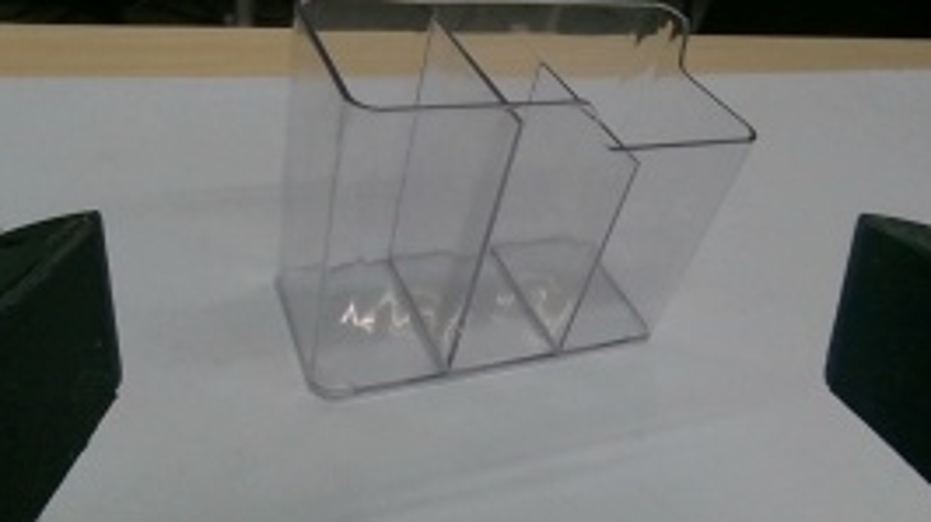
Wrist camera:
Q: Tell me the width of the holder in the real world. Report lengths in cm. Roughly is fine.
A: Something like 13 centimetres.
